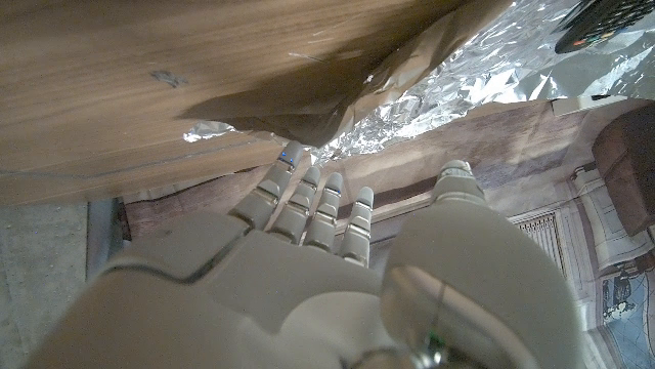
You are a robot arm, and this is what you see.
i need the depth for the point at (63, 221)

Roughly 20.8 in.

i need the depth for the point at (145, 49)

Roughly 5.2 in.

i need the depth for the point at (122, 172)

Roughly 14.8 in.

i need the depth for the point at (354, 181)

Roughly 25.3 in.

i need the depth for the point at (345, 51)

Roughly 7.1 in.

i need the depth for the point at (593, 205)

Roughly 25.3 in.

